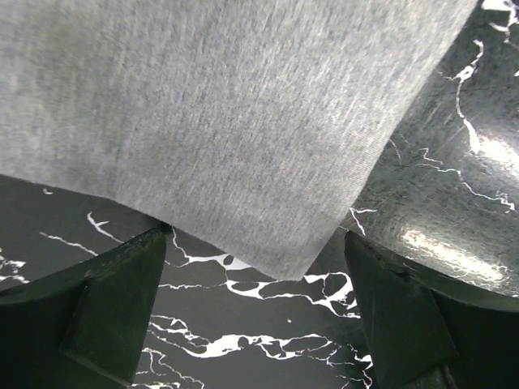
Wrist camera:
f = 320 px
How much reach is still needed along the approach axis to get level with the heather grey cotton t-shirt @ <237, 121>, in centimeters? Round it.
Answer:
2
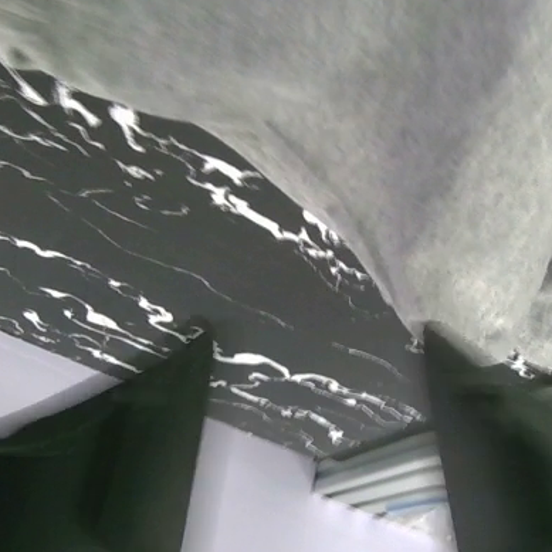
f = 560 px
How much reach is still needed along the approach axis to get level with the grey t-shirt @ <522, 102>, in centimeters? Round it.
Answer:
2
